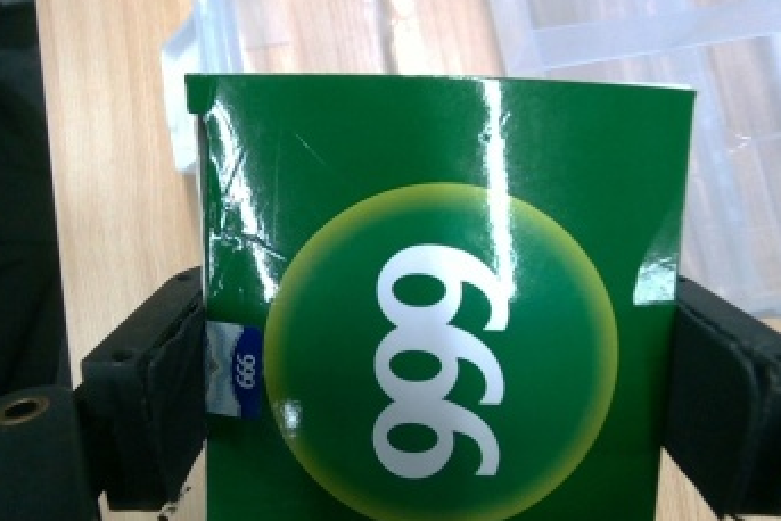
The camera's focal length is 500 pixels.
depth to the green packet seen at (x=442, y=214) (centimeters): 7.5
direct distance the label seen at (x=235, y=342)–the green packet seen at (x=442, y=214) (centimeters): 3.8
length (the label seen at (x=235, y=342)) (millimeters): 15
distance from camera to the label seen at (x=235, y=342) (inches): 3.1
